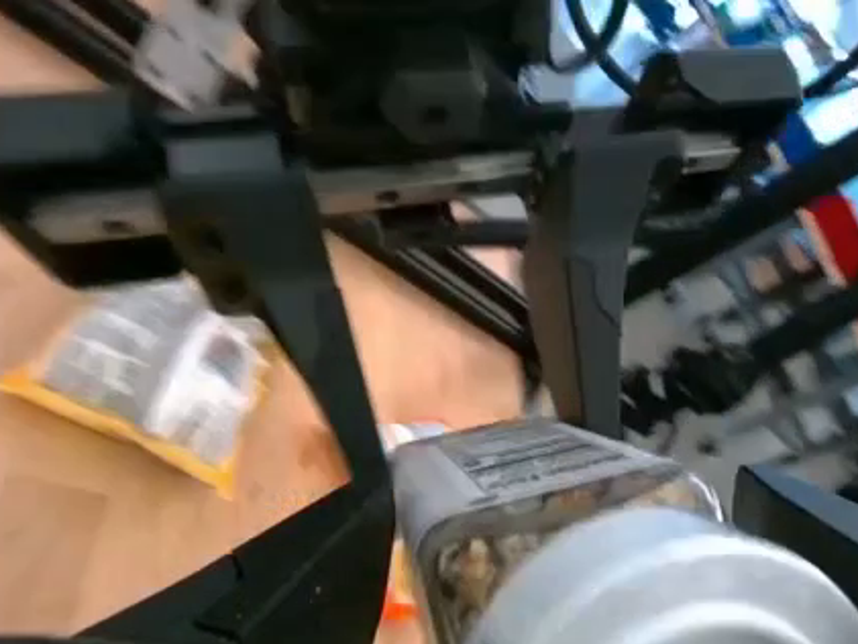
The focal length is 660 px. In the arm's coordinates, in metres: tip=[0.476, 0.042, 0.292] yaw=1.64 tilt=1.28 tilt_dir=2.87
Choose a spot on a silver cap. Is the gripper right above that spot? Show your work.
Silver cap: at (659, 610)
Spot straight below the gripper: (559, 488)
Offset right in the image ≈ -0.024 m (as if seen from straight overhead; perspective puts the point's pixel right of the landing spot)
Offset up in the image ≈ -0.037 m
Image right, in the arm's axes = (cos(yaw), sin(yaw)) = (cos(1.64), sin(1.64)) = (-0.069, 0.998)
Image up, in the arm's axes = (-sin(yaw), cos(yaw)) = (-0.998, -0.069)
Move = offset right · image right + offset up · image up = -0.024 · (-0.069, 0.998) + (-0.037) · (-0.998, -0.069) = (0.039, -0.021) m
Target = tip + move = (0.476, 0.042) + (0.039, -0.021) = (0.515, 0.021) m
Distance to move = √(0.039² + (-0.021)²) = 0.044 m
Lined up (within 0.02 m)? 0.044 ≥ 0.02, so no
